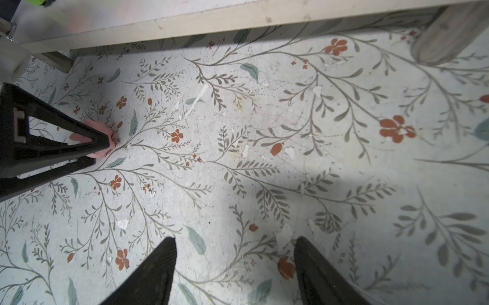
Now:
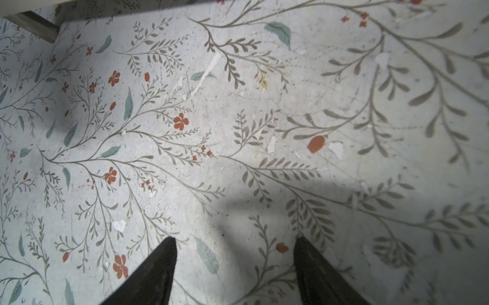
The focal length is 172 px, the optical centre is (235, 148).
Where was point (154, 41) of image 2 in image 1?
[157, 74]
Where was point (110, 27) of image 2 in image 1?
[120, 62]
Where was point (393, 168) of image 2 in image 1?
[326, 163]
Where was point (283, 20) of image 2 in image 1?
[253, 62]
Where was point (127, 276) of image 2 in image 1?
[128, 268]
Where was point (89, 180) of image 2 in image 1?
[95, 187]
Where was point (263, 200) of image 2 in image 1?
[239, 192]
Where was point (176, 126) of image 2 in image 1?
[173, 139]
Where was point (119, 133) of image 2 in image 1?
[125, 146]
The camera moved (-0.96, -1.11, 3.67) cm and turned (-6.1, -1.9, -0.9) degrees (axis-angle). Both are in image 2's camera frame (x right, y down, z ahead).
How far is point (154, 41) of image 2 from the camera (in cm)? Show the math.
Match in image 1: (157, 74)
Lens distortion: small, but non-square pixels can throw off triangulation
Estimated depth ≈ 16.6 cm
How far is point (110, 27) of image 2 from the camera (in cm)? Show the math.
Match in image 1: (120, 62)
Lens distortion: small, but non-square pixels can throw off triangulation
Estimated depth ≈ 19.7 cm
